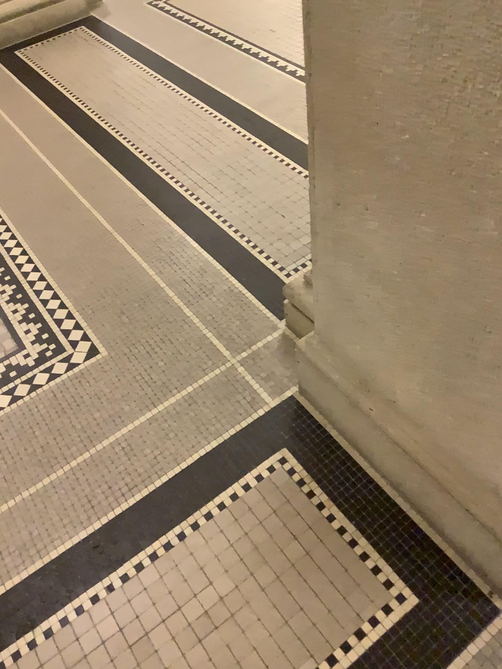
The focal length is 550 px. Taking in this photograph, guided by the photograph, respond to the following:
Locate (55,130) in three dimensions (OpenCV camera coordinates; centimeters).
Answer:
(-98, -99, 279)

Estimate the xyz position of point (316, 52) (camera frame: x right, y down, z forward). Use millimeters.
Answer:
(101, -418, 843)

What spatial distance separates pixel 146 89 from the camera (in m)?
2.98

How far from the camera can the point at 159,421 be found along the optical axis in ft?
5.24

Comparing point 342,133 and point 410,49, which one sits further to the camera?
point 342,133

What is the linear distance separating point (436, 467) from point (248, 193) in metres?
1.43

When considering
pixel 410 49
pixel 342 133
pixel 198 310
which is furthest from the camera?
pixel 198 310

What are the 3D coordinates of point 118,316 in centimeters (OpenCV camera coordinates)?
(-45, -4, 189)

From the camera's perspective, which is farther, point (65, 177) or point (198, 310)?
point (65, 177)

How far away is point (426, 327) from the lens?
98 cm

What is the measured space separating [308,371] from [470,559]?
578mm

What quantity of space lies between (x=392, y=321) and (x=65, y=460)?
998 mm

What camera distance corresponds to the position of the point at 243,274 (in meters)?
1.95

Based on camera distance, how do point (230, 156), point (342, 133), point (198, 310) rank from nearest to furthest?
1. point (342, 133)
2. point (198, 310)
3. point (230, 156)

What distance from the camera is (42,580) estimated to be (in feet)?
4.41

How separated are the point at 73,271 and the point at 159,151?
32.0 inches

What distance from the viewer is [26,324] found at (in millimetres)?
1907

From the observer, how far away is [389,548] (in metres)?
1.29

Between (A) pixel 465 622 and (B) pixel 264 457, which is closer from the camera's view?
(A) pixel 465 622

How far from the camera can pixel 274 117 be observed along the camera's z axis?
263cm

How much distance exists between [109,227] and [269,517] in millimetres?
1353

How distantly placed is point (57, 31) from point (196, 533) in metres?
3.49

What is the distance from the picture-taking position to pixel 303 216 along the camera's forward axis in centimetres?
210
